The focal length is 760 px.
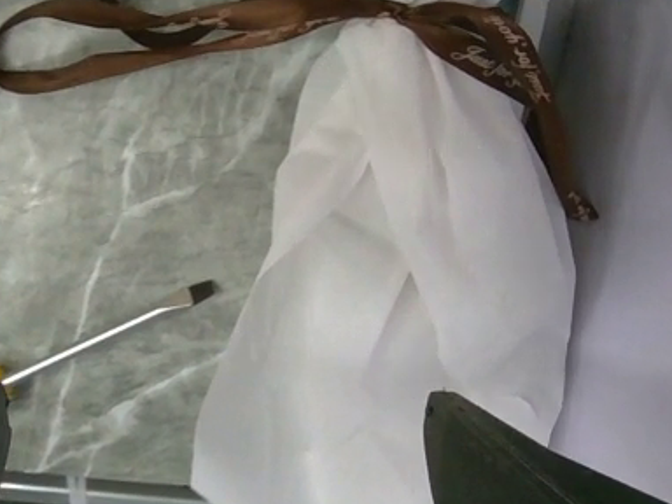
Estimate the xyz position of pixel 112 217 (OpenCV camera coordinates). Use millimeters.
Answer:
(-86, -13, 285)

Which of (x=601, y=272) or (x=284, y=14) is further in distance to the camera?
(x=601, y=272)

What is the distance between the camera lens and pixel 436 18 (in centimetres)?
21.7

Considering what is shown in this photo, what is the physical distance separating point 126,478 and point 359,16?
0.750 feet

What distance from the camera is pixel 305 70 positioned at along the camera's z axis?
27.0cm

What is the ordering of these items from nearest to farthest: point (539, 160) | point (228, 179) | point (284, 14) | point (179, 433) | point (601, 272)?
point (284, 14) → point (539, 160) → point (601, 272) → point (228, 179) → point (179, 433)

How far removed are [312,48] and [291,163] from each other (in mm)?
49

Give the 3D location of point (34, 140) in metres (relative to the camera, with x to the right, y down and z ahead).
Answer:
(-0.111, -0.041, 0.272)

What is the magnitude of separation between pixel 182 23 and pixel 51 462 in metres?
0.204

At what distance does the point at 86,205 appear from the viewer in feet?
0.928

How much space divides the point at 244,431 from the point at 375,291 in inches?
2.55

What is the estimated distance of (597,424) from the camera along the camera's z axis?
25.4 centimetres

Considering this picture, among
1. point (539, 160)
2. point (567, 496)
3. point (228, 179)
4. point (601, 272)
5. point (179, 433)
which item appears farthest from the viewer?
point (179, 433)

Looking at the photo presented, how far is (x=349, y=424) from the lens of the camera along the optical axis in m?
0.251

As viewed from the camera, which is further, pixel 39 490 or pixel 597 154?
pixel 39 490

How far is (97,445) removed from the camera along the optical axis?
0.326 m

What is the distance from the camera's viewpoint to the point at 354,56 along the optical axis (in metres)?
0.222

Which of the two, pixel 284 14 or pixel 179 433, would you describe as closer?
pixel 284 14

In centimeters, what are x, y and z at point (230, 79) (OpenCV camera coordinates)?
(-3.8, -6.0, 26.9)

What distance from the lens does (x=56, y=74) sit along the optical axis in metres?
0.261

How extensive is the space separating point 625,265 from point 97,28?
0.620ft

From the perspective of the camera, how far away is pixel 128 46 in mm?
261

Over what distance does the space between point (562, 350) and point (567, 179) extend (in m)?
0.057
